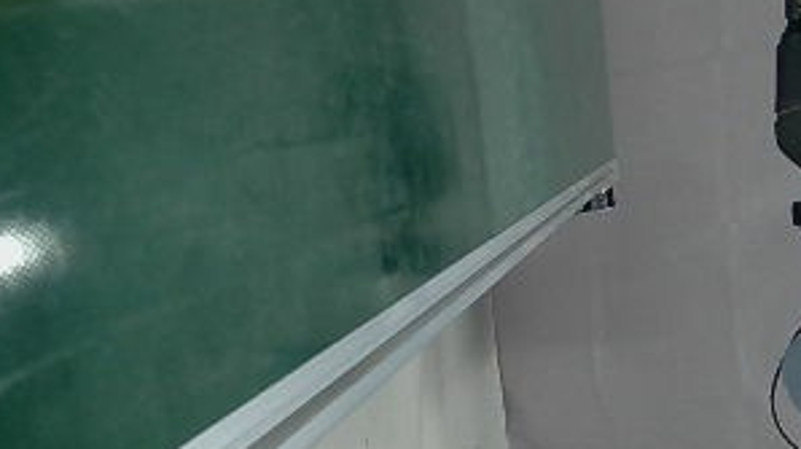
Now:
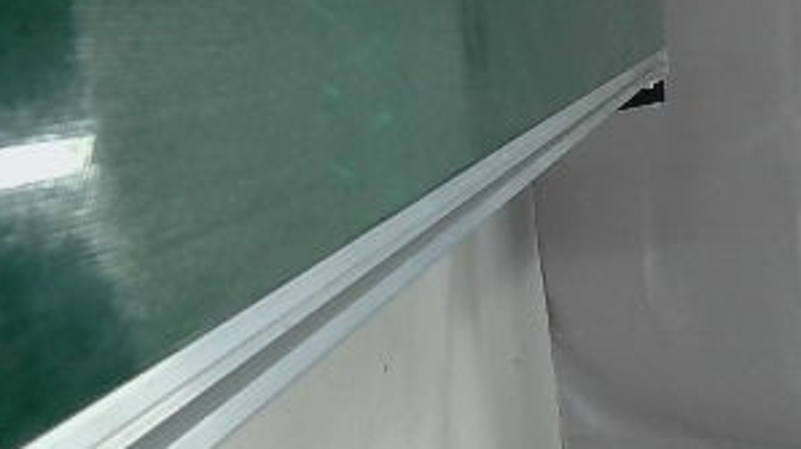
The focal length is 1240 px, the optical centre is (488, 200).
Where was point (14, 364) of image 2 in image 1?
[276, 333]
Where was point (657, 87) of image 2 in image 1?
[607, 193]
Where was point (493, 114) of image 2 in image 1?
[492, 208]
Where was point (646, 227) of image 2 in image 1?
[596, 322]
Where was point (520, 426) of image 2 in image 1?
out of view
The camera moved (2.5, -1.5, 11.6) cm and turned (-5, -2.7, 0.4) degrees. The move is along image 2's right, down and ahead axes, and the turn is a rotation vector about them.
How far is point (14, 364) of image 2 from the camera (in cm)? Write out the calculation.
Same point in image 1: (276, 333)
Lens distortion: small
With the camera's turn undone = (276, 333) rotated by (5, 2.7, -0.4) degrees = (337, 225)
Shift in x = 337 − 14 = 323 px
Pixels from centre = 337 − 488 = -151 px
Depth = (focal length × move right − pixels from centre × move ahead) ÷ shift = (1240 × 2.5 − (-151) × 11.6) ÷ 323 = (3100 − (-1751.6)) ÷ 323 = 4851.6 ÷ 323 = 15.0 cm
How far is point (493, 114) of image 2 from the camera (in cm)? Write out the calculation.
Same point in image 1: (492, 208)
Lens distortion: small
With the camera's turn undone = (492, 208) rotated by (5, 2.7, -0.4) degrees = (550, 99)
Shift in x = 550 − 493 = 57 px
Pixels from centre = 550 − 488 = 62 px
Depth = (focal length × move right − pixels from centre × move ahead) ÷ shift = (1240 × 2.5 − 62 × 11.6) ÷ 57 = (3100 − 719.2) ÷ 57 = 2380.8 ÷ 57 = 41.8 cm
